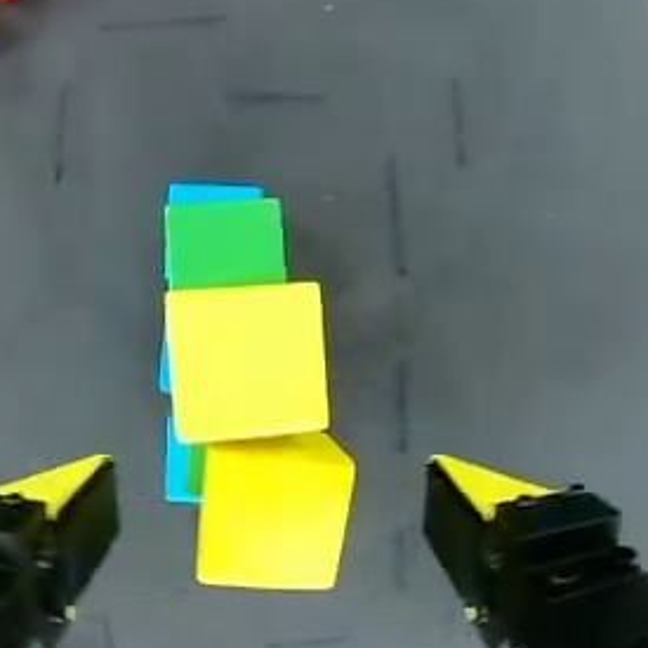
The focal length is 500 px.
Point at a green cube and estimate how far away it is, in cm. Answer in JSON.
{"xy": [222, 243], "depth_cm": 12.4}
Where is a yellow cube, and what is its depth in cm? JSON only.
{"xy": [276, 505], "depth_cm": 9.2}
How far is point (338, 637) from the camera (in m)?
0.180
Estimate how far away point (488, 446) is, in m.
0.191
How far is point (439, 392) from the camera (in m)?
0.189
